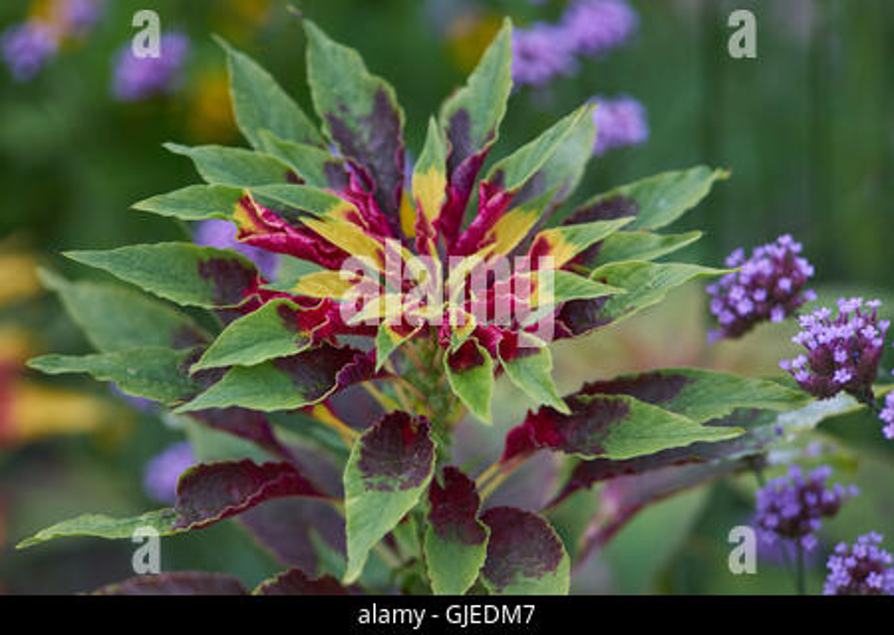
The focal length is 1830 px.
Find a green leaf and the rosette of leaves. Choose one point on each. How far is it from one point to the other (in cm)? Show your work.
Green leaf: pixel (610, 429), depth ≈ 71.5 cm
Rosette of leaves: pixel (394, 338), depth ≈ 67.6 cm
Gap in the image plane ≈ 9.1 cm
Depth gap = 71.5 − 67.6 = 3.9 cm
Distance = √(gap in the image plane² + depth gap²) = √(9.1² + 3.9²) = 9.9 cm
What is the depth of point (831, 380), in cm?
72.0
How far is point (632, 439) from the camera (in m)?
0.701
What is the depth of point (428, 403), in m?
0.750
